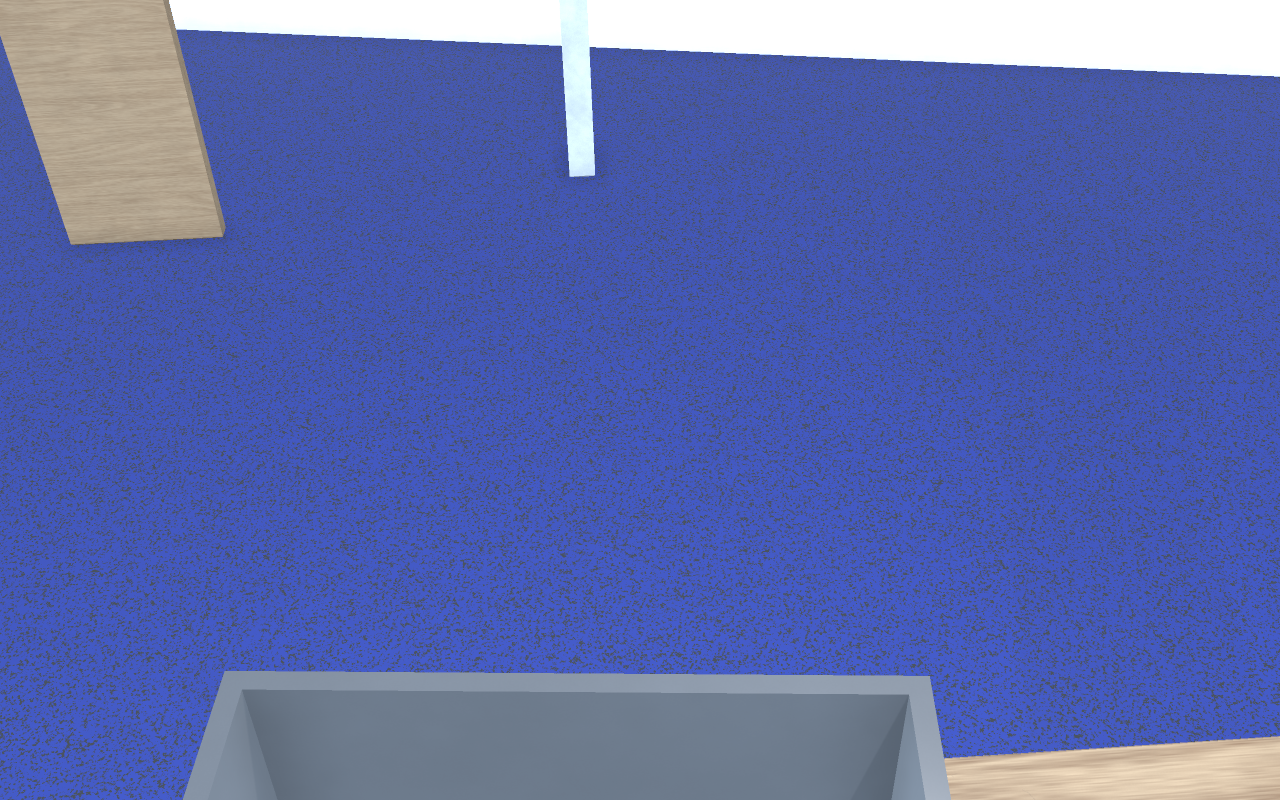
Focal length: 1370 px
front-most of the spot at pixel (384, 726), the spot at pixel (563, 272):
the spot at pixel (384, 726)
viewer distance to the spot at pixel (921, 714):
0.6 metres
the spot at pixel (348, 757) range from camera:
0.6 metres
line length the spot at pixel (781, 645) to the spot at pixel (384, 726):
1.2 metres
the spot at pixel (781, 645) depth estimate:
1.8 metres
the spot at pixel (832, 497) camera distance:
2.0 metres
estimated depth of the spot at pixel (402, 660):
1.8 metres
